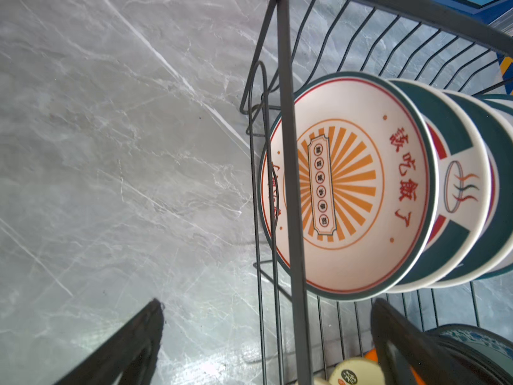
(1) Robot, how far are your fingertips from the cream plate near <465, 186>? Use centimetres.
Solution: 15.4
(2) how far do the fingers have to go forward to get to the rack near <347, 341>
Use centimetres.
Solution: 10.5
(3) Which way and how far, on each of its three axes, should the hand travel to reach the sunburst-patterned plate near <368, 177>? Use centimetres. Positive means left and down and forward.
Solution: -8.1, -2.0, 9.2
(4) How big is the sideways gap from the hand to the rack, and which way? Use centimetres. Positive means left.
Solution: -10.5
